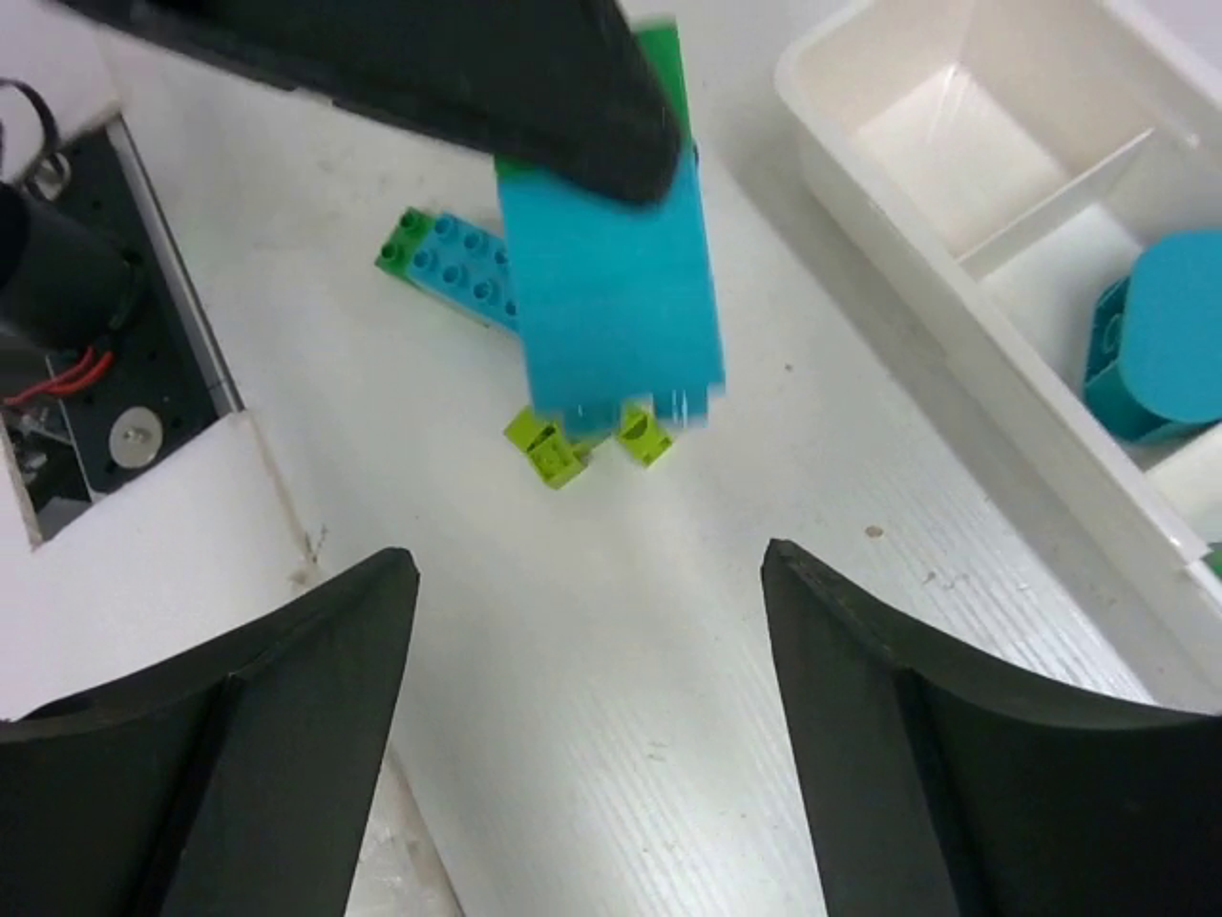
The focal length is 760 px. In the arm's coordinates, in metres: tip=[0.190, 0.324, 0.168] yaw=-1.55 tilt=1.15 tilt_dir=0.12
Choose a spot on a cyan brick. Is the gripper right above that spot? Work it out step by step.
Cyan brick: pixel (615, 287)
Going straight down, the gripper lands at: (689, 612)
Error right in the image: about 0.016 m, ignoring height (the point only appears left of the landing spot because of the viewpoint)
Error up in the image: about 0.037 m
Image right, in the arm's axes = (cos(yaw), sin(yaw)) = (cos(-1.55), sin(-1.55)) = (0.021, -1.000)
Image up, in the arm's axes = (-sin(yaw), cos(yaw)) = (1.000, 0.021)
Move = error right * image right + error up * image up = 0.016 * (0.021, -1.000) + 0.037 * (1.000, 0.021) = (0.037, -0.015) m
Target = tip + move = (0.190, 0.324) + (0.037, -0.015) = (0.227, 0.309) m
Distance to move = sqrt(0.037^2 + (-0.015)^2) = 0.040 m
Lined up (within 0.02 m)? 0.040 >= 0.02, so no
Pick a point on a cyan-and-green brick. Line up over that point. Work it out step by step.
Cyan-and-green brick: pixel (451, 256)
Going straight down, the gripper lands at: (689, 612)
Error right in the image: about -0.087 m
Error up in the image: about 0.143 m
Image right, in the arm's axes = (cos(yaw), sin(yaw)) = (cos(-1.55), sin(-1.55)) = (0.021, -1.000)
Image up, in the arm's axes = (-sin(yaw), cos(yaw)) = (1.000, 0.021)
Move = error right * image right + error up * image up = -0.087 * (0.021, -1.000) + 0.143 * (1.000, 0.021) = (0.141, 0.090) m
Target = tip + move = (0.190, 0.324) + (0.141, 0.090) = (0.331, 0.414) m
Distance to move = sqrt(0.141^2 + 0.090^2) = 0.167 m
Lined up already (within 0.02 m)? 0.167 >= 0.02, so no
